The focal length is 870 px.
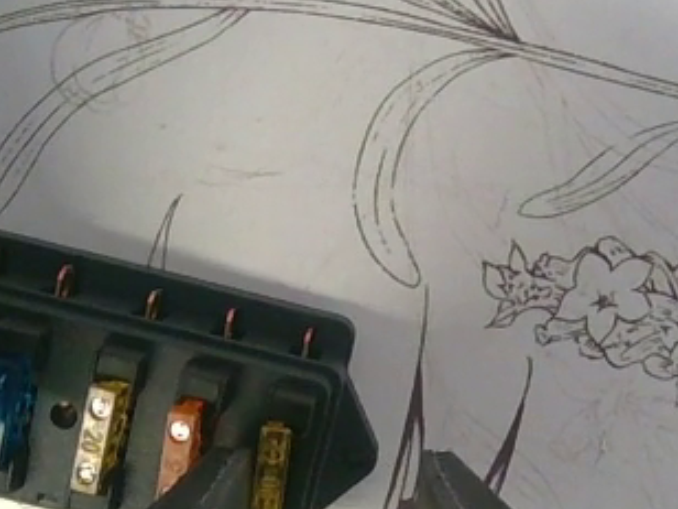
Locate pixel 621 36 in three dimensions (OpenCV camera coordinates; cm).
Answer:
(5.5, -4.2, 17.4)

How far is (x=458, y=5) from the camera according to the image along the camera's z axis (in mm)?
174

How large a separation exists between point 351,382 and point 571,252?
51 mm

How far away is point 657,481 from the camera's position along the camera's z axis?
0.177 meters

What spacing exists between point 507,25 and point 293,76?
1.68 inches

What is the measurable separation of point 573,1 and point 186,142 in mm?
80

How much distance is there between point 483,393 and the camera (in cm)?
17.7

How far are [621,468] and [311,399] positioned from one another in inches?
2.78

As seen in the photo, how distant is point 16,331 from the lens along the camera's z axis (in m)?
0.149

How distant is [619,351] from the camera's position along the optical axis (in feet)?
0.577

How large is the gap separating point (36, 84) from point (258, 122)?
45 mm

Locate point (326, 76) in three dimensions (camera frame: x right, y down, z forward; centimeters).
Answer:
(-0.2, -3.4, 17.5)

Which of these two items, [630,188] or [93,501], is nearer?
[93,501]

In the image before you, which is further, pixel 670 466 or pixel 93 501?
pixel 670 466

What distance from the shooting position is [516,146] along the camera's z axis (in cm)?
17.5

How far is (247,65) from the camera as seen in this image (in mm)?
176

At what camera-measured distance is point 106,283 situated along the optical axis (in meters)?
0.165

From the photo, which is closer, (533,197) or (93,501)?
(93,501)

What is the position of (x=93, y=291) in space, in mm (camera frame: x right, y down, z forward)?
(-46, 7, 165)

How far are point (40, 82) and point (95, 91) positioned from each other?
0.036 ft

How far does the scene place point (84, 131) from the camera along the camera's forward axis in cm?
17.7
